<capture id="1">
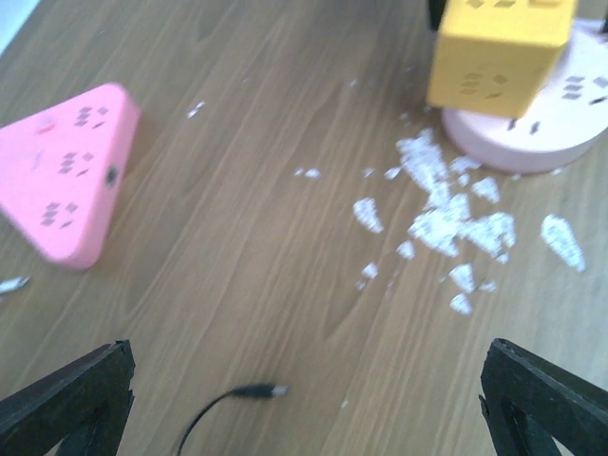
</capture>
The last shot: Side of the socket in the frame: left.
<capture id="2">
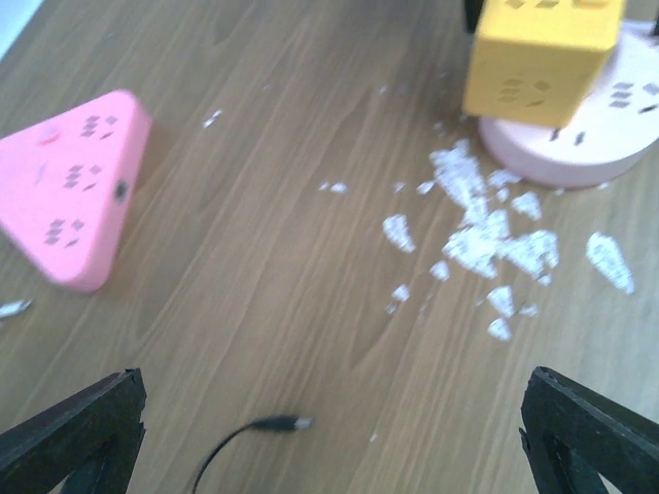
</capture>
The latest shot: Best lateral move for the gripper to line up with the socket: left.
